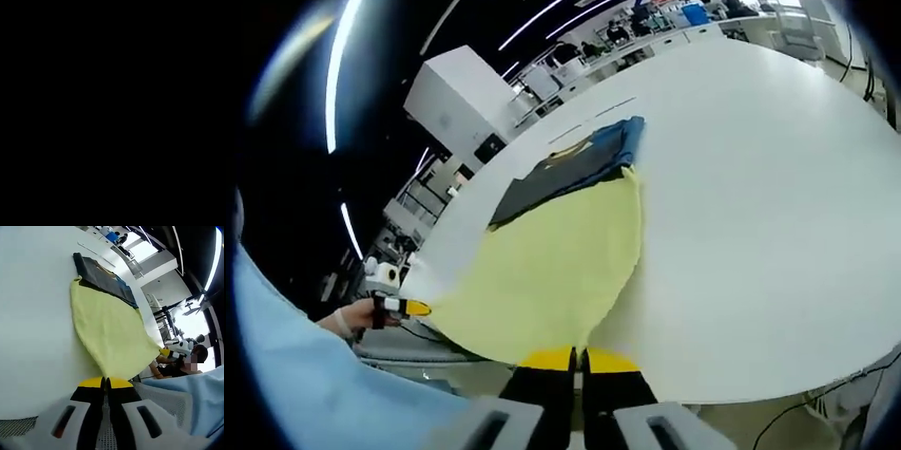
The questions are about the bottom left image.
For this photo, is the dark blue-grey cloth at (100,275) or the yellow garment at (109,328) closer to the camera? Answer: The yellow garment, by the look of it.
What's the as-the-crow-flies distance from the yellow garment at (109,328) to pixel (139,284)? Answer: Roughly 476.7 cm in a straight line.
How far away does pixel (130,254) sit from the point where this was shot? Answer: The camera is 318.8 cm from pixel (130,254).
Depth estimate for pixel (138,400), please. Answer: Maybe 6.8 cm.
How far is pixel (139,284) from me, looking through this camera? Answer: Approximately 406.4 cm.
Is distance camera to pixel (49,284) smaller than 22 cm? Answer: Yes.
